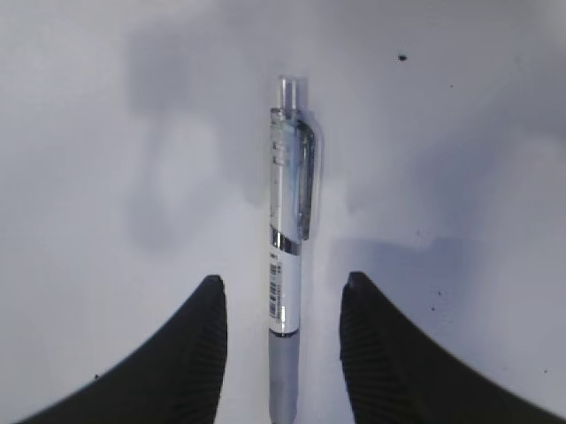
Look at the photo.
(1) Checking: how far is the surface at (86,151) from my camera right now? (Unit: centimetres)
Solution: 17.2 centimetres
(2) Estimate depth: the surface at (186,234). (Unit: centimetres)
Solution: 17.4 centimetres
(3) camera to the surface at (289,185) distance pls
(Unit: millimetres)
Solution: 156 millimetres
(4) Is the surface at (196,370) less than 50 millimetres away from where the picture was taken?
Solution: no
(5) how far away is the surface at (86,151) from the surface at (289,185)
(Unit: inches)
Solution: 3.3 inches
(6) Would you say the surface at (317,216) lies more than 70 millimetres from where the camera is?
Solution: yes
